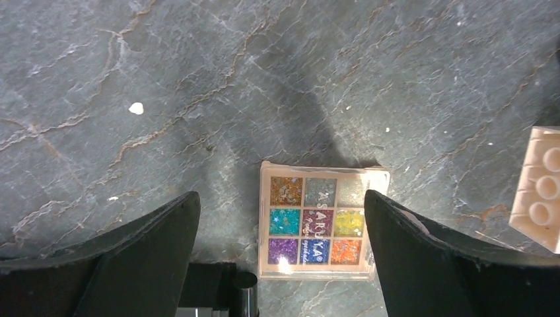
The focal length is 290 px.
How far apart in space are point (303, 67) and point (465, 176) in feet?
0.380

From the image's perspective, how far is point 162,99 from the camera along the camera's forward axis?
0.489 feet

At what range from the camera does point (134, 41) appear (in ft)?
0.462

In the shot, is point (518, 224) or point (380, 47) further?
point (518, 224)

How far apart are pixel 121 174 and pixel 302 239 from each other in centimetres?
11.0

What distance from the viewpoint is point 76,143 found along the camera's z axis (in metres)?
0.153

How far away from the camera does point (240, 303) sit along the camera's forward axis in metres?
0.168

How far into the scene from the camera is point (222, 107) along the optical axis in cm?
15.2

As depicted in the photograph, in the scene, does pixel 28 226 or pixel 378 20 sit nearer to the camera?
pixel 378 20

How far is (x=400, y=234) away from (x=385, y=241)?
1.7 centimetres

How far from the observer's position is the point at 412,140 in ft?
0.529

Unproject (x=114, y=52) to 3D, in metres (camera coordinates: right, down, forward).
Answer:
(-0.085, -0.054, 0.142)

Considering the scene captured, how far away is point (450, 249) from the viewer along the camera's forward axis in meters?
0.072

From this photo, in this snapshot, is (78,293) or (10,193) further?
(10,193)

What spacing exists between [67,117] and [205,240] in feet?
0.330

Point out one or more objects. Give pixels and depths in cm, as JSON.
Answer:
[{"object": "multicolour palette", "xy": [321, 222], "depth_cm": 16.7}]

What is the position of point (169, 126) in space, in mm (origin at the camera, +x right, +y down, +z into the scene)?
(-62, -18, 153)

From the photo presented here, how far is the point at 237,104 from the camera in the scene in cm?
15.1
